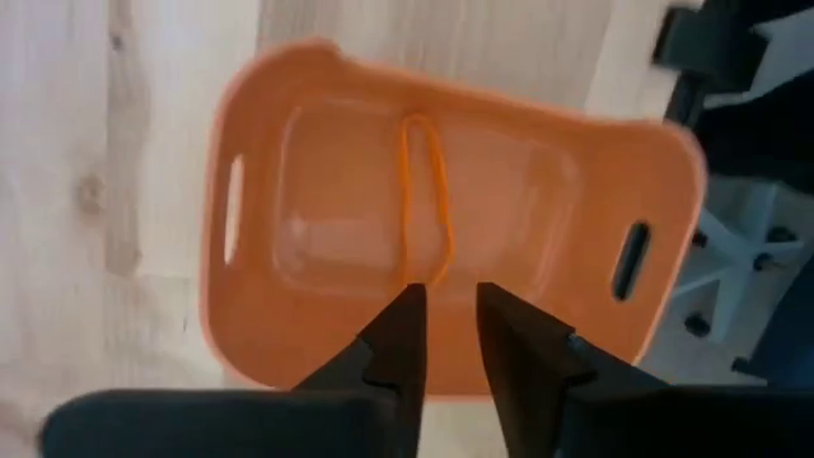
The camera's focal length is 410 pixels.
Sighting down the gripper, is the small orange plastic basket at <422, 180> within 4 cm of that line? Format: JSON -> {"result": true}
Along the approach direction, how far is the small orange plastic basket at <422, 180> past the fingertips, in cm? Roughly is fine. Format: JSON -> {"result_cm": 8}
